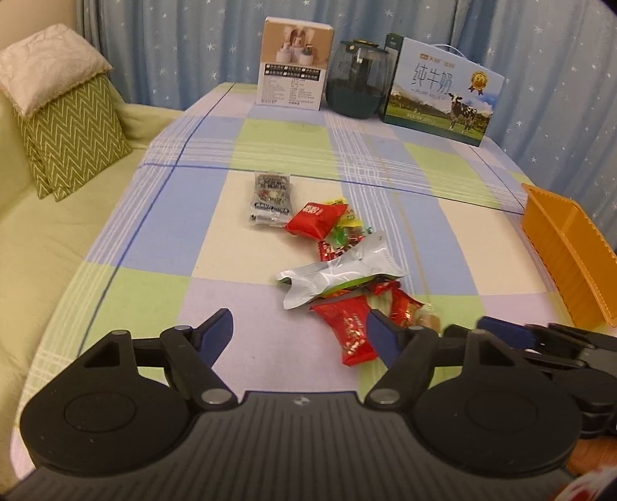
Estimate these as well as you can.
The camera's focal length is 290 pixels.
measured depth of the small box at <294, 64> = 0.491 meters
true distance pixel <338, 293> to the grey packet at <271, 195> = 0.133 meters
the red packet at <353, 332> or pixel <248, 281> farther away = pixel <248, 281>
